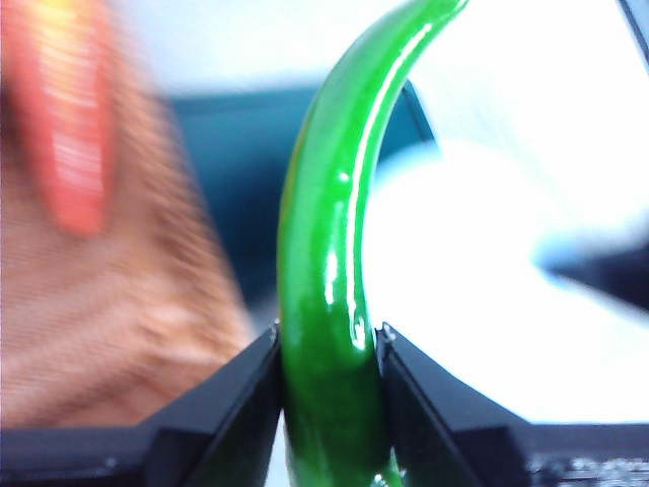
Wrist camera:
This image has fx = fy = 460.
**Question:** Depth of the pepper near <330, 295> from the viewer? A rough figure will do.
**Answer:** 111 mm

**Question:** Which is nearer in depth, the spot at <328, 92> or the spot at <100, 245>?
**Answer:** the spot at <328, 92>

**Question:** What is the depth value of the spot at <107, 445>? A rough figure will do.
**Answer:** 67 mm

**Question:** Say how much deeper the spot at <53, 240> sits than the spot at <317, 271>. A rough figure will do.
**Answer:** 160 mm

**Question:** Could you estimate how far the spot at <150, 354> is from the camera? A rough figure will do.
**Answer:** 278 mm

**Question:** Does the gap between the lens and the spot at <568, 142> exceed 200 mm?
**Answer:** yep

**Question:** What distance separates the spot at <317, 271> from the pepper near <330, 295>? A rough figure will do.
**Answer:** 7 mm

